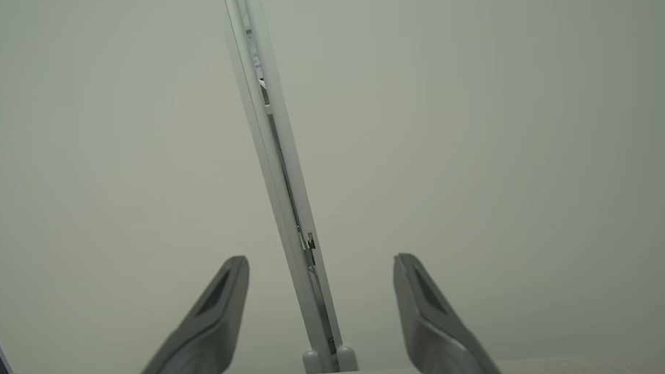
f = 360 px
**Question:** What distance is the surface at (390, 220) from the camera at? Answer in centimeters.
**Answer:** ~66.2 centimeters.

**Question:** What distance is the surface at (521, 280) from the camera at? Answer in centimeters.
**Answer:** ~63.7 centimeters.

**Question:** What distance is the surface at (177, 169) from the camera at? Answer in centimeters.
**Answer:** ~71.4 centimeters.

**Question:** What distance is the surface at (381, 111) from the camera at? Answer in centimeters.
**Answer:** ~63.1 centimeters.

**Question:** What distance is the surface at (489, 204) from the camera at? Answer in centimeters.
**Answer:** ~62.5 centimeters.

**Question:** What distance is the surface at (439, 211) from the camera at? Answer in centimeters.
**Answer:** ~64.3 centimeters.

